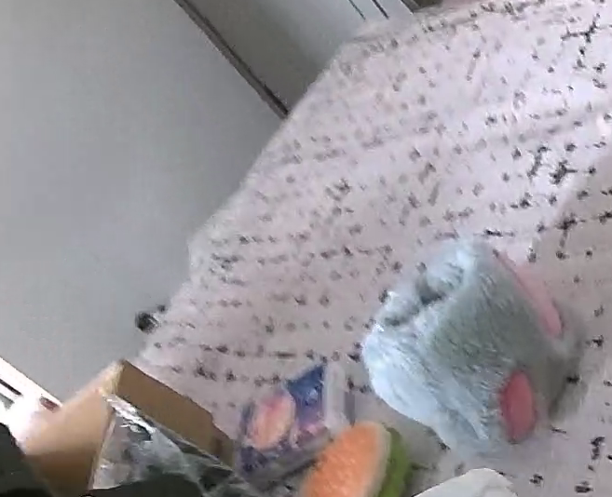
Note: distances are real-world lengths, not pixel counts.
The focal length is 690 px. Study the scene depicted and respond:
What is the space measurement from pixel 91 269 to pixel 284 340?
3.718 feet

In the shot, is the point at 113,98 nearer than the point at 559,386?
No

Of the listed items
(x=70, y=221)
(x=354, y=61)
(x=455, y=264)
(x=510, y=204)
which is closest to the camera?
(x=455, y=264)

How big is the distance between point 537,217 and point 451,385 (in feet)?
0.530

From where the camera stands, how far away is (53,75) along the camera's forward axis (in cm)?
145.4

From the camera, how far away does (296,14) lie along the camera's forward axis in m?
1.517

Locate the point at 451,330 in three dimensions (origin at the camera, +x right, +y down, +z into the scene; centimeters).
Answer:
(5.3, 3.0, 25.2)

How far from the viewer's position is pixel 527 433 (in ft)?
0.816

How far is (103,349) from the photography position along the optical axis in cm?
150.3

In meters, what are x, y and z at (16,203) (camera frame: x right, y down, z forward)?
(-0.621, -0.117, 1.398)

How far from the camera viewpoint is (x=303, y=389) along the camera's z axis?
37.9 cm

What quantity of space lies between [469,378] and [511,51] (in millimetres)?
342

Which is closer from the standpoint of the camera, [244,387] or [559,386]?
[559,386]

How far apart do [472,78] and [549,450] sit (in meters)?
0.335

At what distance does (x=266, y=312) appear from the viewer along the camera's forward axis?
50.1 cm

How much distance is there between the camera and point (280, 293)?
0.507m

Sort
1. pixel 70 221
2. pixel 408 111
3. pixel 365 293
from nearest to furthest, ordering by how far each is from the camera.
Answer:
pixel 365 293 < pixel 408 111 < pixel 70 221

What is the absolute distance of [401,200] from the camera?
0.480 metres

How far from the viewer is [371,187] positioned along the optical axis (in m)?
0.519

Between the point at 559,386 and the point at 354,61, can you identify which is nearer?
the point at 559,386

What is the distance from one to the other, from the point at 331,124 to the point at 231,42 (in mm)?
1174

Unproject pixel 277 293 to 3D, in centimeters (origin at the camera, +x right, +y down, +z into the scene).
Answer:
(-2.1, 3.2, 50.9)

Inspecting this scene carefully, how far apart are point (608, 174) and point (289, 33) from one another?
1321 mm
